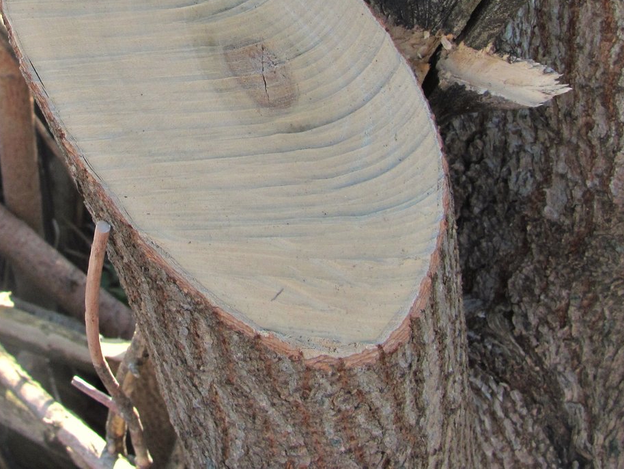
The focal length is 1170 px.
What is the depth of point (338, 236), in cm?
35.9
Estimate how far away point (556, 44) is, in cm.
44.0
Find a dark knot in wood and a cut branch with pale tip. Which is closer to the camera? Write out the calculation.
Dark knot in wood: pixel (261, 74), depth: about 37.8 cm
Cut branch with pale tip: pixel (490, 83), depth: about 41.8 cm
Depths: 37.8 < 41.8
Answer: dark knot in wood
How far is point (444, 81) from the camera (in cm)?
42.7
